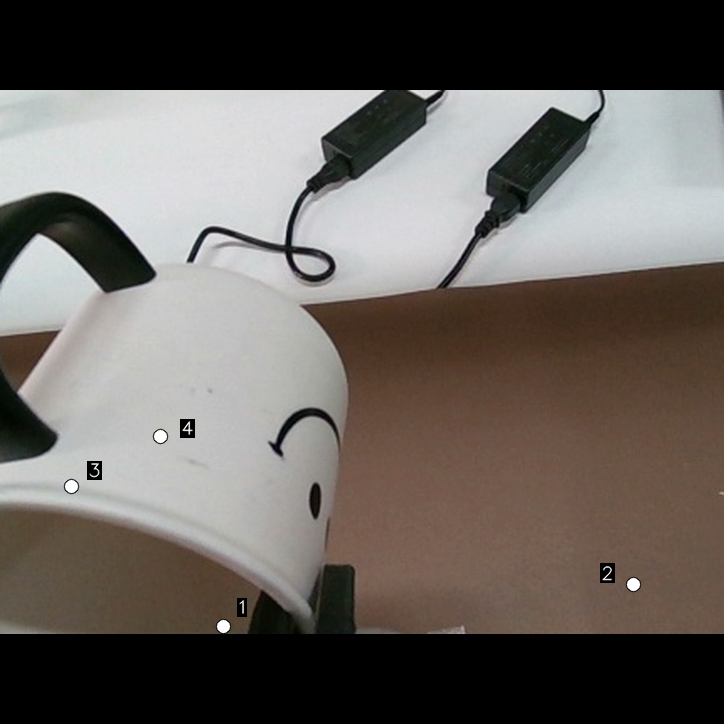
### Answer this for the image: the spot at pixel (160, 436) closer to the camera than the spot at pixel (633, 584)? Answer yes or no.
yes

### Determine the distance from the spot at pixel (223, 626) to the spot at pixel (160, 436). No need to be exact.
84 mm

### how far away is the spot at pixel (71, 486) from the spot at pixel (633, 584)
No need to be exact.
405 mm

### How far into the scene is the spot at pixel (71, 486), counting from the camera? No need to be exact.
116 mm

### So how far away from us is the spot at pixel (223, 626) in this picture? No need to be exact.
185 mm

